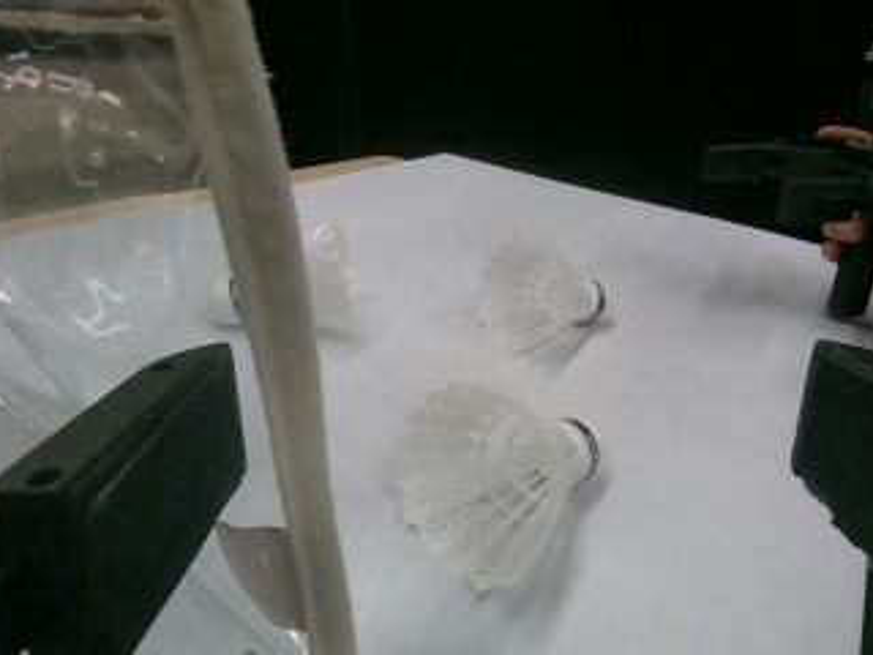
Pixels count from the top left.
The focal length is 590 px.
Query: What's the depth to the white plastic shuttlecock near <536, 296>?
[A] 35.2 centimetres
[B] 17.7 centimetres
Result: A
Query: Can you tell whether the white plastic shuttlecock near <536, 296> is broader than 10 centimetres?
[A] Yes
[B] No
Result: B
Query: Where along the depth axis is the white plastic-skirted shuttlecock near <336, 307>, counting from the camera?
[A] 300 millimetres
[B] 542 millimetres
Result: A
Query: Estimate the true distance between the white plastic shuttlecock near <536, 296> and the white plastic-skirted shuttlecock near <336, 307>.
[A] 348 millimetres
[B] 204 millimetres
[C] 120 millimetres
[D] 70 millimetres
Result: C
